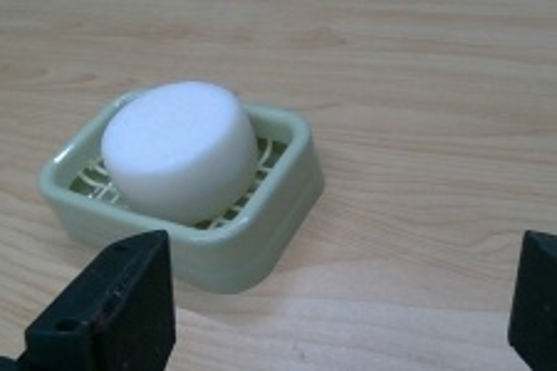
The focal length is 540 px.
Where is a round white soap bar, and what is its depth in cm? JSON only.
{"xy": [177, 137], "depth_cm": 22.2}
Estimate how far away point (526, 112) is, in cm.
27.0
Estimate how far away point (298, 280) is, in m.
0.230
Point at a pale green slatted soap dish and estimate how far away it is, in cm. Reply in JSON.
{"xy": [228, 248], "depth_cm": 21.3}
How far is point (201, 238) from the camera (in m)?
0.210
